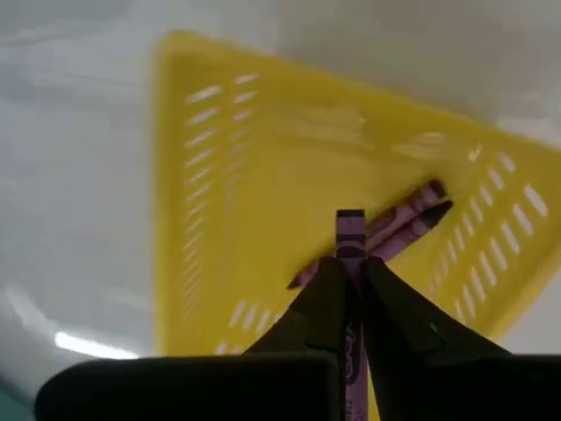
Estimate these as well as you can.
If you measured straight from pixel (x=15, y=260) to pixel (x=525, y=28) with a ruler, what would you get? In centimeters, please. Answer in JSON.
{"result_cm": 30.6}

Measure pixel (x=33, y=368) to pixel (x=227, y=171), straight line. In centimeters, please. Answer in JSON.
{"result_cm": 30.6}

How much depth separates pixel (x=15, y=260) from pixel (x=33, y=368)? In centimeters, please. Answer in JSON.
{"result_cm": 8.1}

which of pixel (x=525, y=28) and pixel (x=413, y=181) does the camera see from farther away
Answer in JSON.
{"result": "pixel (x=413, y=181)"}

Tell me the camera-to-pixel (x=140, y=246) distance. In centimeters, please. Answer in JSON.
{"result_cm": 22.1}

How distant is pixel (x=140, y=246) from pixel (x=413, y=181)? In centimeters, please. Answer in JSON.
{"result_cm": 15.3}

